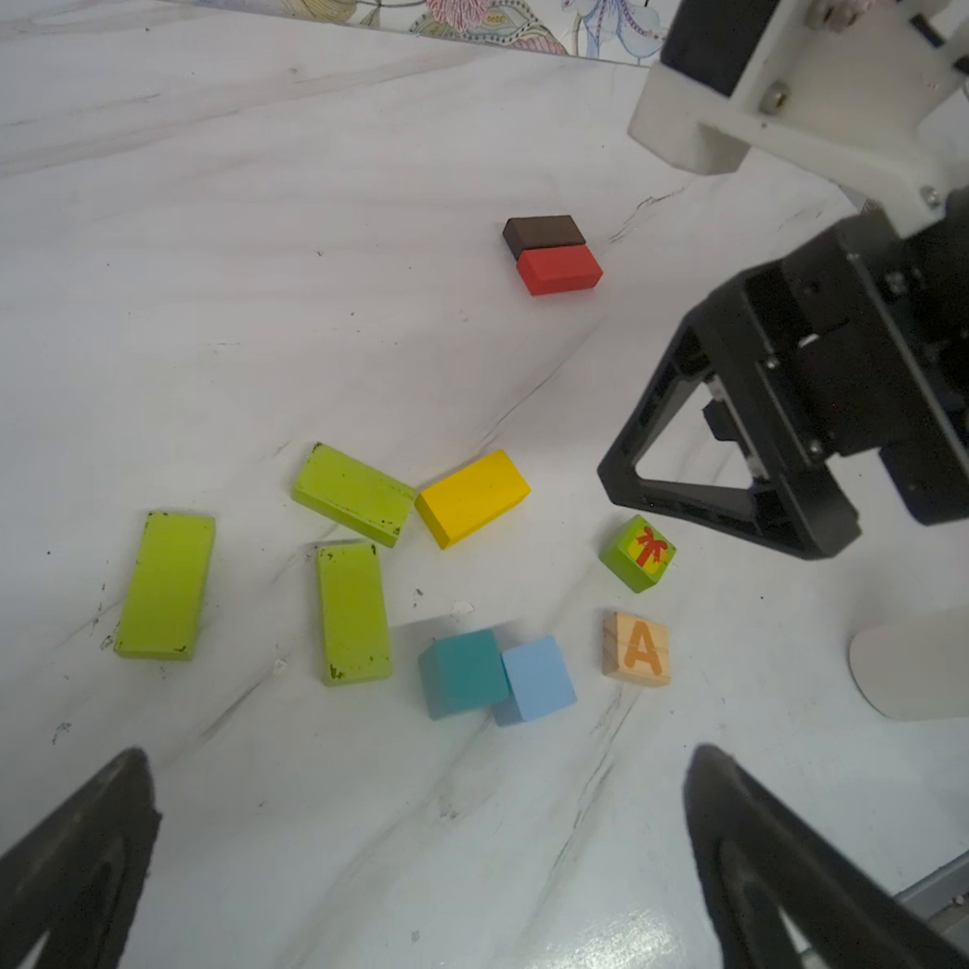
> If the left side of the image is trimmed away right up to the gripper, is the light-blue cube seen at x=534, y=664 removed?
No.
> If a banner gradually covered the image from the top down, which of the light-blue cube seen at x=534, y=664 or the yellow block seen at x=486, y=489 would be hidden first?
The yellow block.
> In the OpenGL convention, where the camera looks down the negative z axis, which object has the more negative z value, the light-blue cube seen at x=534, y=664 or the red block seen at x=555, y=270?
The red block.
